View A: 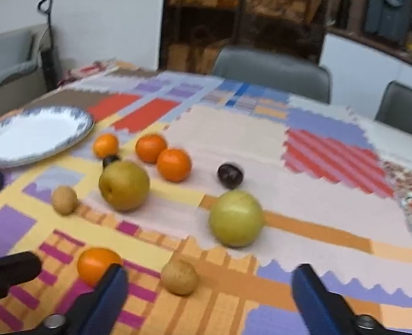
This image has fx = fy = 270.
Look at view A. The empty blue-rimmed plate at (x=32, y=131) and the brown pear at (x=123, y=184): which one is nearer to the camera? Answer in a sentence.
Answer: It's the brown pear.
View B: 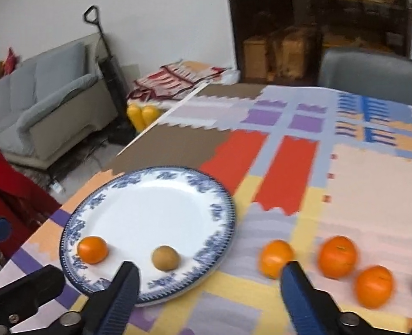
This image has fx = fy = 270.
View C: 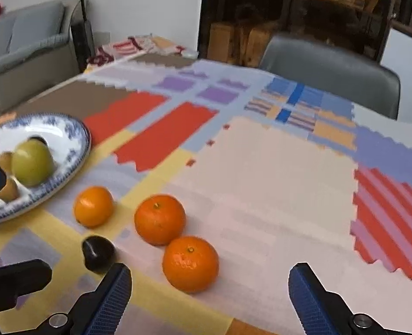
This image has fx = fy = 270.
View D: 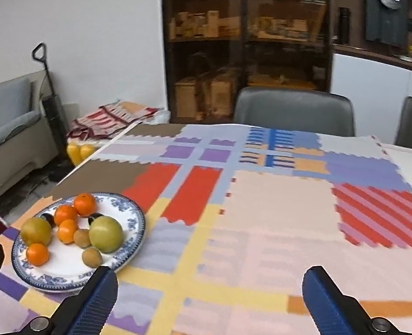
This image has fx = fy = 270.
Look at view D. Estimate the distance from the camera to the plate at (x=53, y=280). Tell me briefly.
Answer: Somewhere near 27.4 centimeters.
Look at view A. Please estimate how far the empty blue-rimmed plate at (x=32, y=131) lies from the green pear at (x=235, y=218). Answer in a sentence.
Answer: My estimate is 37.1 centimeters.
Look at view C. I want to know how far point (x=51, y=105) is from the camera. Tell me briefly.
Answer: 39.8 centimeters or so.
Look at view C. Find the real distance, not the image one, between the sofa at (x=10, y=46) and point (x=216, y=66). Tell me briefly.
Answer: Roughly 248.9 centimeters in a straight line.
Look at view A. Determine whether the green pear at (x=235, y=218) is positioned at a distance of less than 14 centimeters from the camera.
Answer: No
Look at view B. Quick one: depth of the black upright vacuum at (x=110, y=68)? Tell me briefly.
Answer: Somewhere near 176.3 centimeters.
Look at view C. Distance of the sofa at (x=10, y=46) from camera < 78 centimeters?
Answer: No
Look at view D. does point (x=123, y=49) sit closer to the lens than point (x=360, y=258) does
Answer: No
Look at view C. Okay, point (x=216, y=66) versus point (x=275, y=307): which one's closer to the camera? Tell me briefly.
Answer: Closer: point (x=275, y=307)
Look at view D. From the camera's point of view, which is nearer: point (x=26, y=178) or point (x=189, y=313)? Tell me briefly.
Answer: Going with point (x=189, y=313).
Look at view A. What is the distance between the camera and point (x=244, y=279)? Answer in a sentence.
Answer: That's 20.0 centimeters.
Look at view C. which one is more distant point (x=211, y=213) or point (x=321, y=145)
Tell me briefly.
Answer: point (x=321, y=145)
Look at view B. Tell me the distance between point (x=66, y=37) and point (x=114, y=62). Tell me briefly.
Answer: Looks like 79.7 centimeters.
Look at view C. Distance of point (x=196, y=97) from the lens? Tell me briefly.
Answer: Somewhere near 44.2 centimeters.
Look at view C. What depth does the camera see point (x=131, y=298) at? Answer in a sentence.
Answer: It's roughly 17.0 centimeters from the lens.
